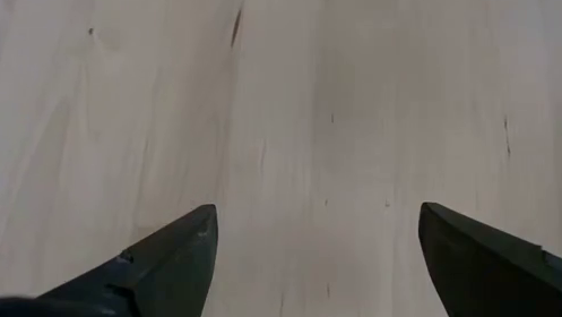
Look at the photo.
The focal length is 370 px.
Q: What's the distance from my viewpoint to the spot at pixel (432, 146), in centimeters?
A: 21.0
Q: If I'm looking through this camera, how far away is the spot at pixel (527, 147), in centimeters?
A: 21.1
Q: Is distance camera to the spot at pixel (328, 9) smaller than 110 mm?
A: no
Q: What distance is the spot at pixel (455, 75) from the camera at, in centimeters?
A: 22.0
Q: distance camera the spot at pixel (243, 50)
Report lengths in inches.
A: 8.7
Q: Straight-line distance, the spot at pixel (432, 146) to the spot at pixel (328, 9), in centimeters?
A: 10.5
